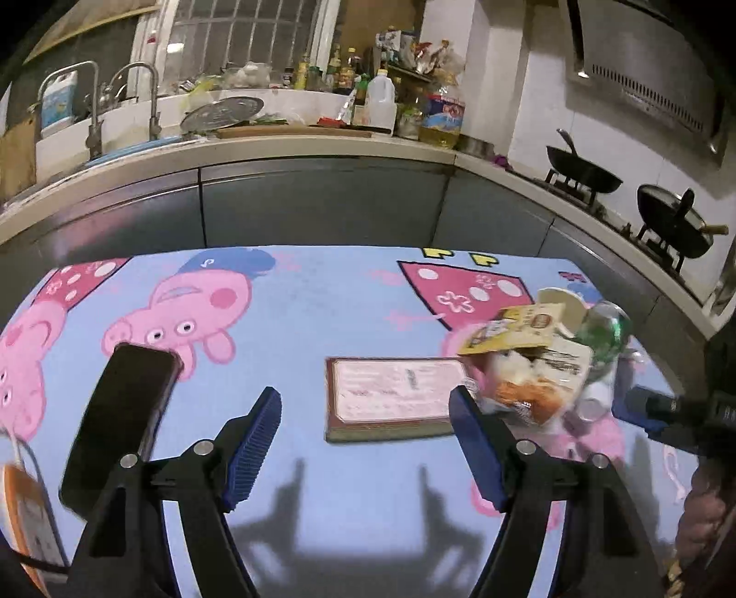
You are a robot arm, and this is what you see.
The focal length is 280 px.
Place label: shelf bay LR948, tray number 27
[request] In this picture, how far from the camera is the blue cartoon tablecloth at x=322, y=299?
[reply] Roughly 29.9 cm.
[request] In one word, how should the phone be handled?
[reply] Gently
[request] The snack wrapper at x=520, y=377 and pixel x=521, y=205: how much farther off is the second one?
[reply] Roughly 49.3 cm.
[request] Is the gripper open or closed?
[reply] It is open.
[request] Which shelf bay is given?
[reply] Bay LR948
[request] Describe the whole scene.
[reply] A gripper is over a table covered with a blue cartoon pig tablecloth, holding a black phone, a flat rectangular object and a pile of wrappers and cans. Behind it is a kitchen counter with a sink and taps, bottles and a stove with two pans under a range hood.
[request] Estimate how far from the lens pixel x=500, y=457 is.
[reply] Roughly 6.8 cm.
